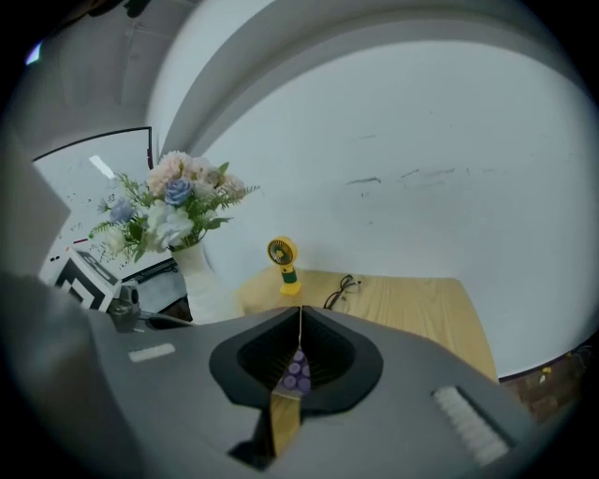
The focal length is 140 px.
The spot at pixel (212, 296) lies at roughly 8.1 inches from the camera.
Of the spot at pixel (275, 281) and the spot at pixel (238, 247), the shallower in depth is the spot at pixel (275, 281).
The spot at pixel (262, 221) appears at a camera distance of 18.8 inches.
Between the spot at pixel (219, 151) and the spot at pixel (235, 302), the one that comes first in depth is the spot at pixel (235, 302).
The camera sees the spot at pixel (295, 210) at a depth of 15.7 inches.
